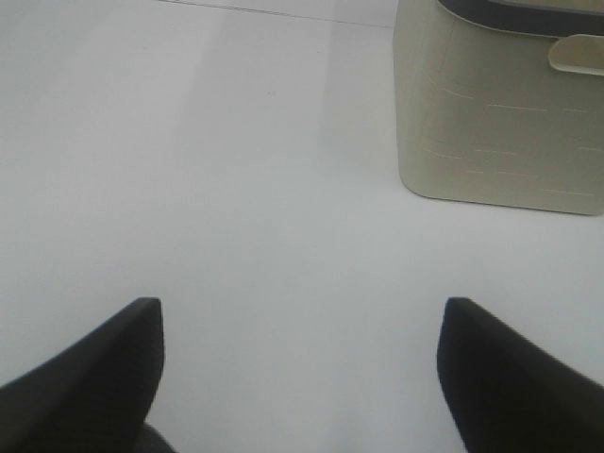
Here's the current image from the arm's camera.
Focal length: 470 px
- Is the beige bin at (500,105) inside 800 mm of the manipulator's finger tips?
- yes
